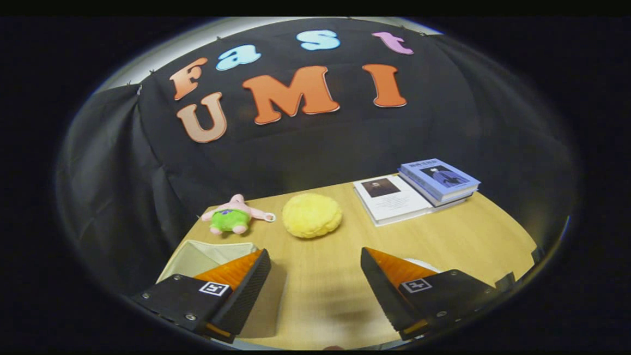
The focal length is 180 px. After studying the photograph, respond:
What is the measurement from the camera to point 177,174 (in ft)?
2.659

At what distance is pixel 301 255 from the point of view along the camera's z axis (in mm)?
389

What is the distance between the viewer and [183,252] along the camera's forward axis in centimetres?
26.3

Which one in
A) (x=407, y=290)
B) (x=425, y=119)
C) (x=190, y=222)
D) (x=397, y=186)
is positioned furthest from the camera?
(x=190, y=222)

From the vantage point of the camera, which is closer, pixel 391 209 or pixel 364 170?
pixel 391 209

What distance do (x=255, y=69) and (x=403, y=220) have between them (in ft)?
2.800

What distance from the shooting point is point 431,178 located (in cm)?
45.8

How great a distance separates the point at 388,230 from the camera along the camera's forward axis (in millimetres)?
414

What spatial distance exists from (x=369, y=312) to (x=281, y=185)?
0.721 meters

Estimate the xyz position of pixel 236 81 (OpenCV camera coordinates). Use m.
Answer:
(-0.344, -0.493, 0.623)

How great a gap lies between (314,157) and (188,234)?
675 millimetres

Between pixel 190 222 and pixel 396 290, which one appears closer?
pixel 396 290

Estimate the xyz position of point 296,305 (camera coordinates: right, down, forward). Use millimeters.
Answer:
(-36, 269, 248)

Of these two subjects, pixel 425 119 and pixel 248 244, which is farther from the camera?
pixel 425 119

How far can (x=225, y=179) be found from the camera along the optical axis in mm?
834

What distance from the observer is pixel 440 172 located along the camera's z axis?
48.4cm

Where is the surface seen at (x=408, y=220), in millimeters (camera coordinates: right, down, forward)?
(261, 131, 435)

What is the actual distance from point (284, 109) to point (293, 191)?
44.2 cm

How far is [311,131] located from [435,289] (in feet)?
2.435

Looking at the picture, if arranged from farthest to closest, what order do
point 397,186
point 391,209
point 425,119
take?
point 425,119
point 397,186
point 391,209

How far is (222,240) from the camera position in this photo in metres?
0.500

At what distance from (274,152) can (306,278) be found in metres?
0.613

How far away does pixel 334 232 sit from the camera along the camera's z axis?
45.6cm
